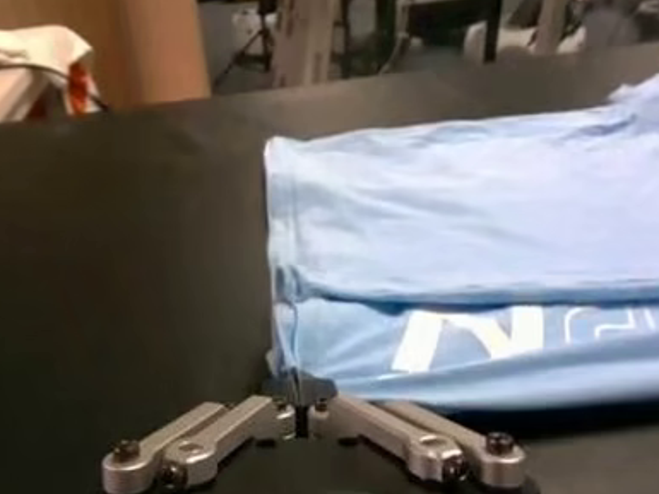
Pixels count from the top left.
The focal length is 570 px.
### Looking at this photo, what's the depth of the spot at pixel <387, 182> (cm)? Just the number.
39.4

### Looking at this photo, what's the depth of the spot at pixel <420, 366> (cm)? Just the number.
26.8

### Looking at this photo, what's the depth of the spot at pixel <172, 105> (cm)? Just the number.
57.8

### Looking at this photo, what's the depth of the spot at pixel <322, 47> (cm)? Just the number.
247.0

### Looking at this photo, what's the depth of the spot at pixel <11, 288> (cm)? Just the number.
32.6

